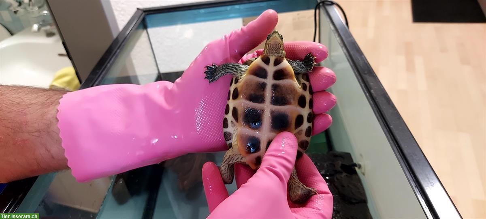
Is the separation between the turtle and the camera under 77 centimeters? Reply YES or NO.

YES

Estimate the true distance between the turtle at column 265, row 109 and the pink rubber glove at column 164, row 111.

11.6 centimeters

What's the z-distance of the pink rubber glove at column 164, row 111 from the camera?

38.3 centimeters

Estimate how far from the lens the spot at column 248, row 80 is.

34.9 centimeters

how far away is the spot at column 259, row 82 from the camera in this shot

34.6 centimeters

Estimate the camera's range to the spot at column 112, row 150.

35.9 centimeters

